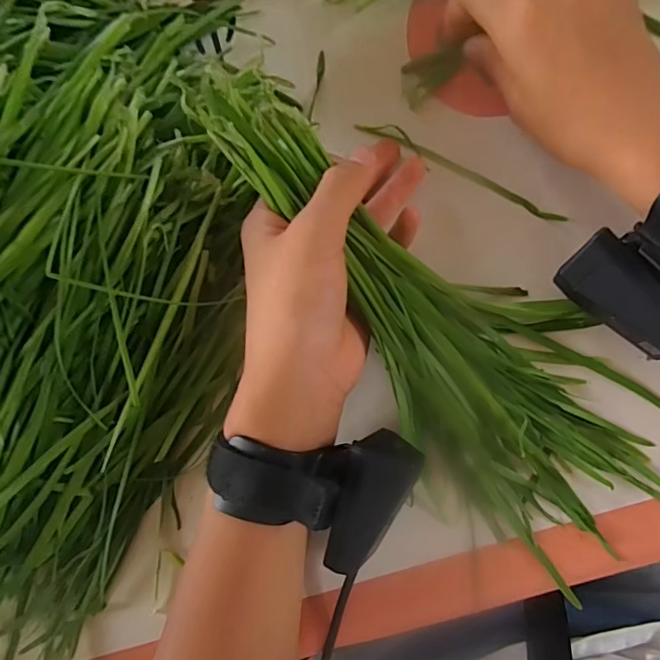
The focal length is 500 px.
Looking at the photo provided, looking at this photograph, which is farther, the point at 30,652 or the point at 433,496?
the point at 30,652

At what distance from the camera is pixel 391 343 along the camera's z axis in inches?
9.70

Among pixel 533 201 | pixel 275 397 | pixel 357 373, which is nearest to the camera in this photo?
pixel 275 397

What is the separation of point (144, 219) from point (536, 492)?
0.797ft

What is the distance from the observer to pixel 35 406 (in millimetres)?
276

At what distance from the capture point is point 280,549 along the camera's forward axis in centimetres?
23.3

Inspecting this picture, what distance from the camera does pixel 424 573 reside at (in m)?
0.257

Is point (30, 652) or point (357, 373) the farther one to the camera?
point (30, 652)

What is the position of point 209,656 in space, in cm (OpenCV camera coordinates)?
(-5.4, 14.8, 21.8)

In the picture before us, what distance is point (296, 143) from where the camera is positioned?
0.266 meters

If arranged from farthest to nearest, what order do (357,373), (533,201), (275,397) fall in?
(533,201) → (357,373) → (275,397)

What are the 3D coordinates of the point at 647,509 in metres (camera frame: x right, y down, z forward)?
(0.167, 0.093, 0.232)

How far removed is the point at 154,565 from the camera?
0.952ft

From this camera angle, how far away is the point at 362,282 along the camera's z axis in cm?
24.9

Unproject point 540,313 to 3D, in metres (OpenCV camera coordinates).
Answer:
(0.115, -0.009, 0.265)

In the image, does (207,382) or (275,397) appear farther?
(207,382)

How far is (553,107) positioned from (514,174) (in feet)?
0.158

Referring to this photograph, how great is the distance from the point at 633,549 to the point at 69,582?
314 millimetres

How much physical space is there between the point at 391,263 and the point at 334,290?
40mm

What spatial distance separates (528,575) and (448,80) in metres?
0.279

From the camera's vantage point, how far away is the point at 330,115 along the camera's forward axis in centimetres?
32.0

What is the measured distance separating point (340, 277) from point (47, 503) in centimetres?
20.9

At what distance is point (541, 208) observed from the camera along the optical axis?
276 millimetres
